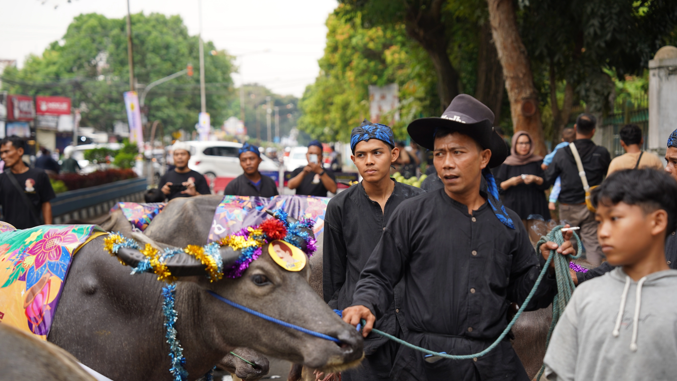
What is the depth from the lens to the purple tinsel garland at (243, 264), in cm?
245.9
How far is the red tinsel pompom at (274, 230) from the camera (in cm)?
253.1
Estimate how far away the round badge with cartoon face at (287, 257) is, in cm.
251.8
